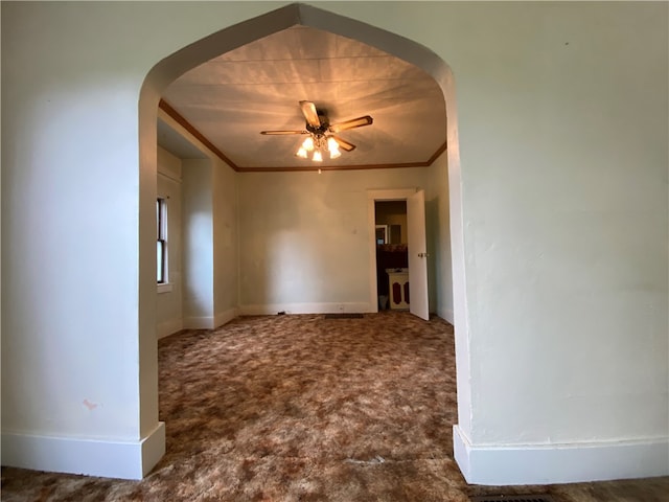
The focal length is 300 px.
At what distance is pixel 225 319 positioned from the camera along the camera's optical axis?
4660mm

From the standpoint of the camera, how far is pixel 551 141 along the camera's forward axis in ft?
4.37

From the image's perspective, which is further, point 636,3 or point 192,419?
point 192,419

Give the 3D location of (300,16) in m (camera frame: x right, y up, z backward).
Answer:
(-0.16, 1.12, -1.46)

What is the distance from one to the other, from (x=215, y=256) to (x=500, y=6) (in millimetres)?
4070

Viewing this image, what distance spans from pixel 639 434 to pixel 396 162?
14.7 feet

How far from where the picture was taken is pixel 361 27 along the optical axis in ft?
4.57

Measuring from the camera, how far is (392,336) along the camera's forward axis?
12.3ft

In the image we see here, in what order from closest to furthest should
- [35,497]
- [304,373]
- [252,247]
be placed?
1. [35,497]
2. [304,373]
3. [252,247]

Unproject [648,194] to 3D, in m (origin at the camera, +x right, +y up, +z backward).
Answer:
(1.37, 0.25, -1.33)

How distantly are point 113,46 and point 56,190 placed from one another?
71 centimetres

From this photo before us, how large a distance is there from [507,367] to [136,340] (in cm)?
162

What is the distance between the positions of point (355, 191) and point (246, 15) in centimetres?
400

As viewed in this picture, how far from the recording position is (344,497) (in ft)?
3.96

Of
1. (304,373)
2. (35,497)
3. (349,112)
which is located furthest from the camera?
(349,112)

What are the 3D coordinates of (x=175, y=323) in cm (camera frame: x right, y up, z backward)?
(-216, -98, -412)

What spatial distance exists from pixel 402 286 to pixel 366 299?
0.85 m

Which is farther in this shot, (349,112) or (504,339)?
(349,112)

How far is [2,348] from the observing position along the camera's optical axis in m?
1.41

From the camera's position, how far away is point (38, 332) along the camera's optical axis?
141 centimetres

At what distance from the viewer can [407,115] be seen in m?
3.31

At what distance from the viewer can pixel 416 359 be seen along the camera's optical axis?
2.88 meters
